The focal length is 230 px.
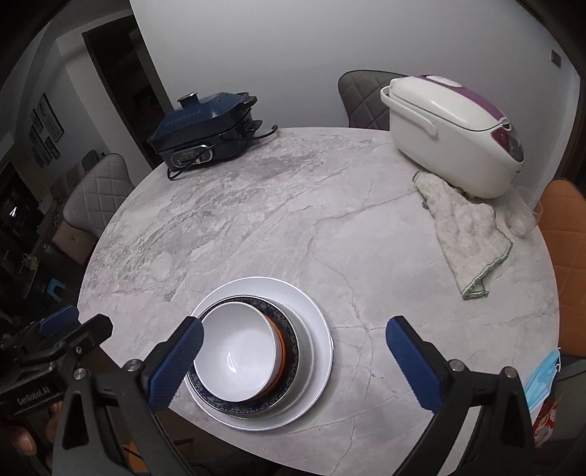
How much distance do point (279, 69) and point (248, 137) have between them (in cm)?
54.2

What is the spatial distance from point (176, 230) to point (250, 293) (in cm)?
28.2

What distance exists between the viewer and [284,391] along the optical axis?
0.206 meters

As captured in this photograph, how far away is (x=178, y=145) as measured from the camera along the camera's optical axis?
542mm

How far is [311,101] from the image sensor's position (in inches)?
34.50

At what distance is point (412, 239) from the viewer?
35.1 centimetres

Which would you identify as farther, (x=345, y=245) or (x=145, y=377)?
(x=345, y=245)

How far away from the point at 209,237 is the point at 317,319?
283 millimetres

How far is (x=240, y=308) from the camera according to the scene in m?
0.237

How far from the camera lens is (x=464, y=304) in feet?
0.878

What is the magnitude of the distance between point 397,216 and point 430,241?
0.079 meters

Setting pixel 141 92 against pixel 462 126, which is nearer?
pixel 462 126

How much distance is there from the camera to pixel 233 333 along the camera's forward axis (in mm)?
253

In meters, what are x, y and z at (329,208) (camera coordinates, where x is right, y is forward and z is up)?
(0.067, 0.422, 0.086)

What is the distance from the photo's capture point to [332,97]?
2.707 feet

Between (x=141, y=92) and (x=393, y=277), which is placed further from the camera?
(x=141, y=92)

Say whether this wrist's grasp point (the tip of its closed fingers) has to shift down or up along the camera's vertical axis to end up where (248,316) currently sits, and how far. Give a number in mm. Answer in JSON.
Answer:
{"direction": "down", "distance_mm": 32}

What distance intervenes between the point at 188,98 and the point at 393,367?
791mm

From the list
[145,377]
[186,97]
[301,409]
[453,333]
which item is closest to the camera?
[145,377]

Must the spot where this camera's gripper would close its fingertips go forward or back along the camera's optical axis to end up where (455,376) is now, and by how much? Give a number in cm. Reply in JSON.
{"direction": "back", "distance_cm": 7.0}

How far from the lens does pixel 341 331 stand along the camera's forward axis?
0.292 meters

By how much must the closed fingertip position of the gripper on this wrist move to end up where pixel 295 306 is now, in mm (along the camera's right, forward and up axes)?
(0, 176, -36)

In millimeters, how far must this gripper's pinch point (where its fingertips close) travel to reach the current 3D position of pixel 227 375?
163

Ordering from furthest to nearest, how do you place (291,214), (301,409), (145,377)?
1. (291,214)
2. (301,409)
3. (145,377)

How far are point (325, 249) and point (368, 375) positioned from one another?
211 millimetres

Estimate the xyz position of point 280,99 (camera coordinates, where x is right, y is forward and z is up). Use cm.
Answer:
(-6.8, 90.7, 75.5)

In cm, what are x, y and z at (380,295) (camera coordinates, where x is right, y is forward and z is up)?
(12.7, 30.9, -6.1)
